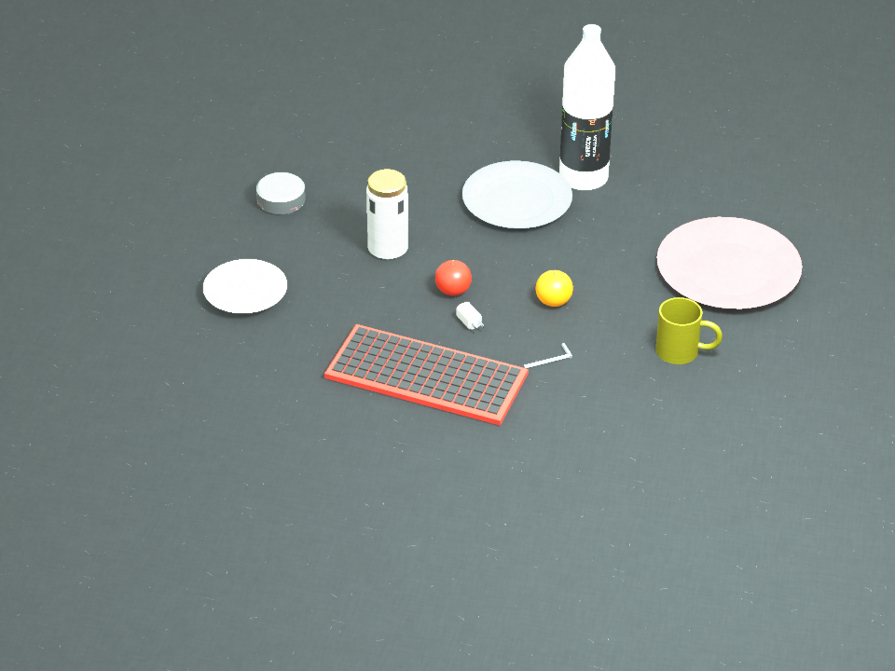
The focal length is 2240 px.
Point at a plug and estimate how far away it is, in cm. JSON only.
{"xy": [469, 316], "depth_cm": 368.0}
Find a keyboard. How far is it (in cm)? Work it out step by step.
Position in the image: (427, 374)
Edge pixels: (339, 350), (515, 397)
Size in the image = √((515 − 339)² + (397 − 350)²) = 182 px
Physical size ≈ 30.1 cm
Distance from the camera = focal length × physical size ÷ size in the image = 2240 × 30.1 ÷ 182 = 370.5 cm
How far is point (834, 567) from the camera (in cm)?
330.1
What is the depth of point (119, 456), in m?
3.468
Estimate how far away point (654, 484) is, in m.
3.428
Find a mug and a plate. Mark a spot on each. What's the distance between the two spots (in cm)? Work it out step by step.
Mug: pixel (681, 331), depth ≈ 358.7 cm
Plate: pixel (516, 194), depth ≈ 396.3 cm
Difference across the image ≈ 35.1 cm
Depth difference = 396.3 − 358.7 = 37.6 cm
Distance = √(difference across the image² + depth difference²) = √(35.1² + 37.6²) = 51.4 cm
